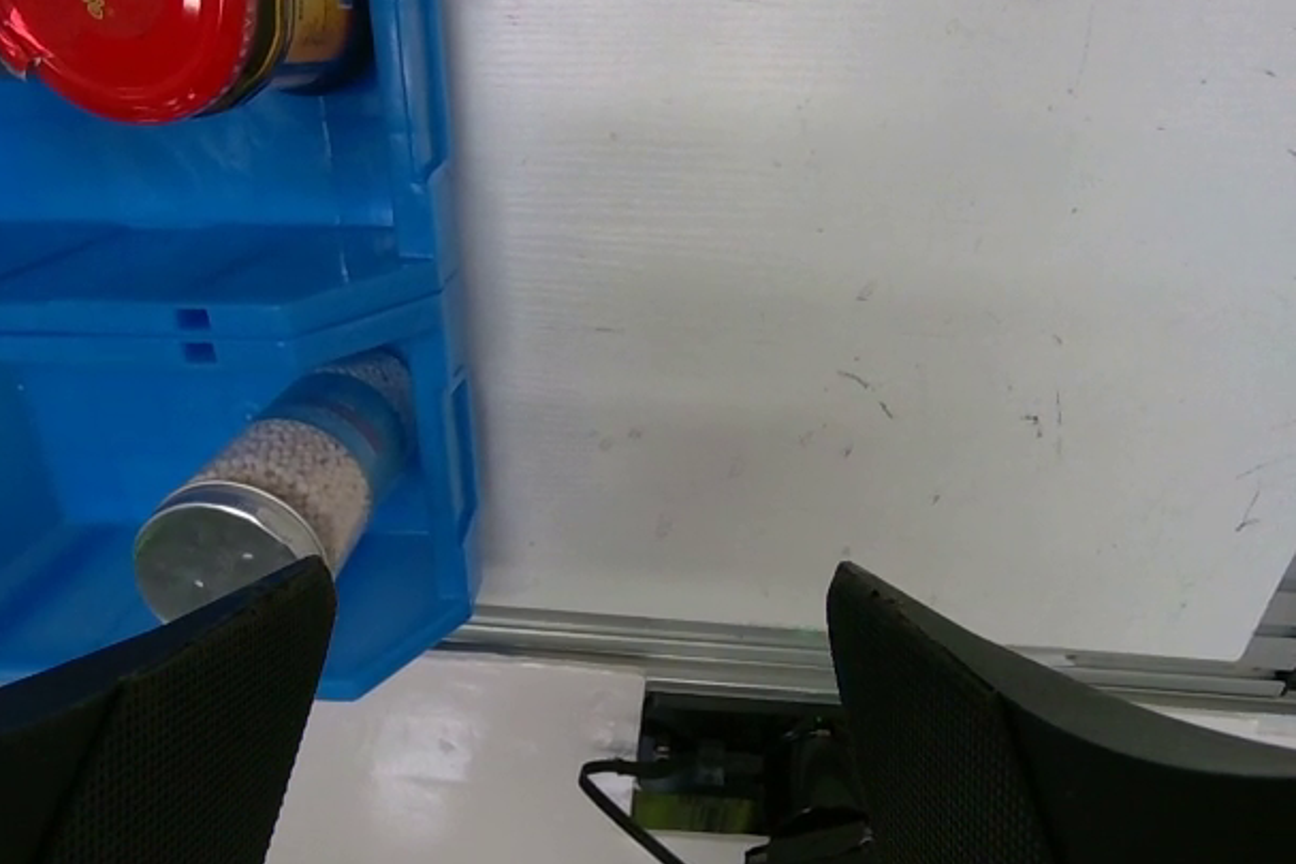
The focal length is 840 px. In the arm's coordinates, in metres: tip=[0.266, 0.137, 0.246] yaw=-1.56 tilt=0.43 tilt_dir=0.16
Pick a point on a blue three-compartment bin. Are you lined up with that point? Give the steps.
Blue three-compartment bin: pixel (135, 280)
Spot straight below the gripper: (637, 276)
Gap right in the image ~ -0.170 m
Gap up in the image ~ 0.015 m
Image right, in the arm's axes = (cos(yaw), sin(yaw)) = (cos(-1.56), sin(-1.56)) = (0.011, -1.000)
Image up, in the arm's axes = (-sin(yaw), cos(yaw)) = (1.000, 0.011)
Move = gap right * image right + gap up * image up = -0.170 * (0.011, -1.000) + 0.015 * (1.000, 0.011) = (0.013, 0.170) m
New position = tip + move = (0.266, 0.137) + (0.013, 0.170) = (0.279, 0.307) m
Distance to move = sqrt(0.013**2 + 0.170**2) = 0.170 m
Lined up (within 0.02 m)? 0.170 >= 0.02, so no
